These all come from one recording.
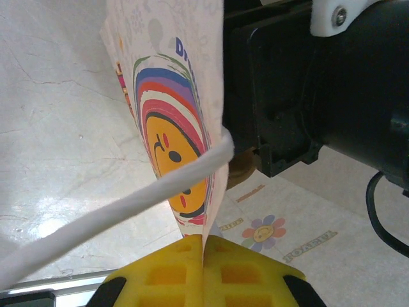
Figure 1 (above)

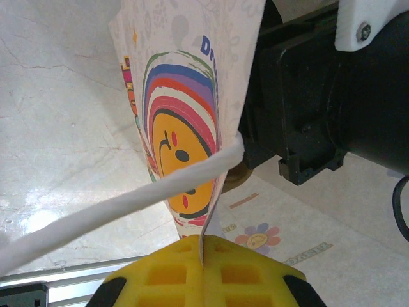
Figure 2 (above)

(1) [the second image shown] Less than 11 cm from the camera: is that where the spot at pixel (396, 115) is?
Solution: yes
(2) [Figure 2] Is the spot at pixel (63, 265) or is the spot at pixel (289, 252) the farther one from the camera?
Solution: the spot at pixel (289, 252)
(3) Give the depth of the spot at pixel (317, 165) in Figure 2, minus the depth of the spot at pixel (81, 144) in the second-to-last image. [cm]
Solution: -16.8 cm
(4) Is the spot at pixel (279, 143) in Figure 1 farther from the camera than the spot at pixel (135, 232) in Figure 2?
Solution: no
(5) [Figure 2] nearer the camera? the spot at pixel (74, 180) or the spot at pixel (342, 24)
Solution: the spot at pixel (342, 24)
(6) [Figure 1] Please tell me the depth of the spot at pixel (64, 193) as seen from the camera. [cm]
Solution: approximately 28.6 cm
